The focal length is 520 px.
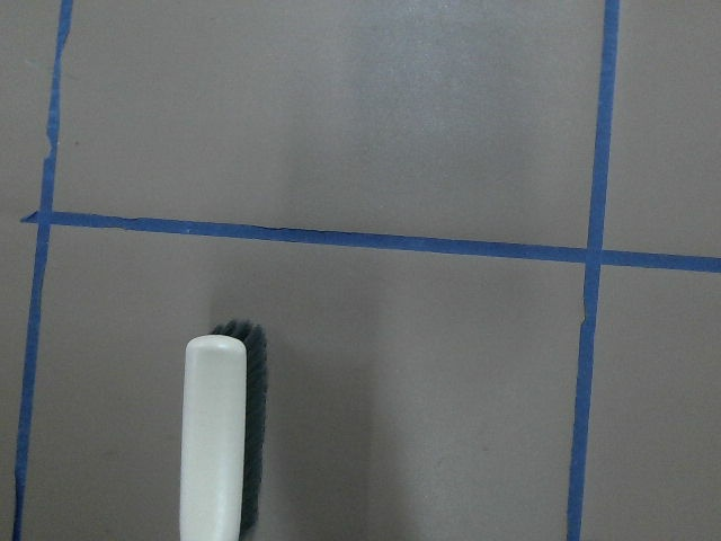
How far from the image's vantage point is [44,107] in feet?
1.307

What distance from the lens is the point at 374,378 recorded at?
1.214 ft

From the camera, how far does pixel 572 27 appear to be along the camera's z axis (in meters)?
0.363

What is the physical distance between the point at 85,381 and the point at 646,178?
0.429 meters

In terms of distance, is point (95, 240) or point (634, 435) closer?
point (634, 435)

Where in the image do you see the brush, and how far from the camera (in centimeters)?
(215, 441), 32.3 centimeters

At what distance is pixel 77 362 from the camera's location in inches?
15.41

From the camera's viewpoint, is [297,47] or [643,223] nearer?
[643,223]

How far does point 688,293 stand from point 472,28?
0.774 ft

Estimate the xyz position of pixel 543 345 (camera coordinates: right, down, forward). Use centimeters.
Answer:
(12.5, 5.3, 36.0)

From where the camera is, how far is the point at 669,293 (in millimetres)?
353

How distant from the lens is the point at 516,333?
0.362 metres

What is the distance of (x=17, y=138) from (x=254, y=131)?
0.614 ft

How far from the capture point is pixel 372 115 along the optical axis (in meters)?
0.374

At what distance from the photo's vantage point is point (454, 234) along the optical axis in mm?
367

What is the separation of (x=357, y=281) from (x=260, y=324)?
77 mm

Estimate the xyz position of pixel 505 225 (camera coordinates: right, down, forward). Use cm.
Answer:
(10.0, -3.0, 36.4)

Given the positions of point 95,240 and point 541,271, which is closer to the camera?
point 541,271
